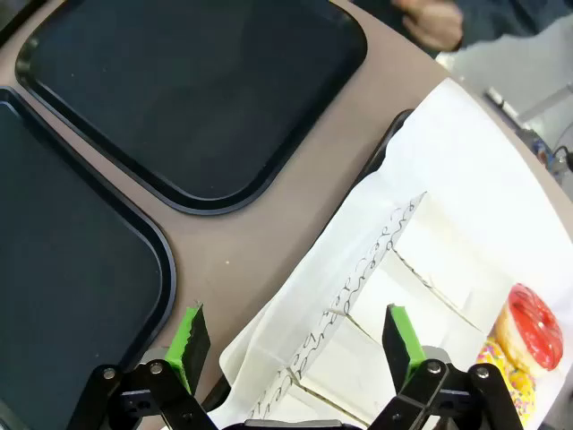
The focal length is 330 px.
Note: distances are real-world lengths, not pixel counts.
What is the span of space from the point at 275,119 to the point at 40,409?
11.39 inches

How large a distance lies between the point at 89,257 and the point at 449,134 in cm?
28.4

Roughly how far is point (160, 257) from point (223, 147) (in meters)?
0.09

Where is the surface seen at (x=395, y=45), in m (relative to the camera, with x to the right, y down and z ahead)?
(0.106, -0.168, 0.261)

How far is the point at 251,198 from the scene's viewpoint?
0.23 m

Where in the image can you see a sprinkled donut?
[508,387]

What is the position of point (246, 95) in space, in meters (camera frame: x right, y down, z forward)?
(-0.026, -0.096, 0.229)

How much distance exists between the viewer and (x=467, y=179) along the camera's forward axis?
9.02 inches

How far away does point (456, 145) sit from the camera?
230mm

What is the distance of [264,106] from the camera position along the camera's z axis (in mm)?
228

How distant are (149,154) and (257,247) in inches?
4.05

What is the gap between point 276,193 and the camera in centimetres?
23.1

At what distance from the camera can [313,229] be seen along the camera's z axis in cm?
22.6

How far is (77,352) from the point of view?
0.611 feet

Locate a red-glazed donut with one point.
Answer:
(534,328)

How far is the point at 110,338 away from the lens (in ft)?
0.63
